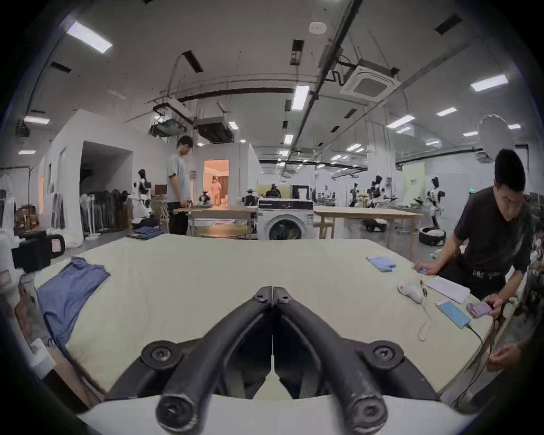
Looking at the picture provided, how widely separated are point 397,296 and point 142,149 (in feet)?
20.48

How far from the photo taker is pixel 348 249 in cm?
94.8

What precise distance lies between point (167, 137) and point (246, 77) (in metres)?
4.07

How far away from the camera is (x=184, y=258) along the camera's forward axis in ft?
2.38

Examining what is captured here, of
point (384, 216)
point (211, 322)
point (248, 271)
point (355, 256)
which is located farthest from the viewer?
point (384, 216)

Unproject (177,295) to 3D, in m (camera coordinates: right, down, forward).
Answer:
(-0.311, 0.255, 0.432)

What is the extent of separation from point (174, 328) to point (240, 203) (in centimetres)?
287.4

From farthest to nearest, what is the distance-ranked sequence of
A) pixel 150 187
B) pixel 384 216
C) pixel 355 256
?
pixel 150 187, pixel 384 216, pixel 355 256

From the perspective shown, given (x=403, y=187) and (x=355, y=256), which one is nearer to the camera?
(x=355, y=256)

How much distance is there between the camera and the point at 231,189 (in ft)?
21.00

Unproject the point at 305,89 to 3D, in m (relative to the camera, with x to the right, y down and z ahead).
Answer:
(0.754, -2.919, 2.870)

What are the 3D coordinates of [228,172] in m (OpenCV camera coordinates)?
(-1.779, -1.870, 6.288)

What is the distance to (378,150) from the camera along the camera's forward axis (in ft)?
17.59

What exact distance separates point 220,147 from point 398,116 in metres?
8.37

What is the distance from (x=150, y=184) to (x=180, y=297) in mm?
3994

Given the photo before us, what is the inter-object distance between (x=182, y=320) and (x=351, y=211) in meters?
1.85

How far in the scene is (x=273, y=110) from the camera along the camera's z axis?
656.5 cm

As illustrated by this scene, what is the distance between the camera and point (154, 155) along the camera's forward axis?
4.42 metres

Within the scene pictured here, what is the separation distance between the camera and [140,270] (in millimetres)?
523

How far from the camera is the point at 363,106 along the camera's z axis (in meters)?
5.29

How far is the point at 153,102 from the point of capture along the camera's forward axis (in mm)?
3362

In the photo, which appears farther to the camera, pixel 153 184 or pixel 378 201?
pixel 153 184
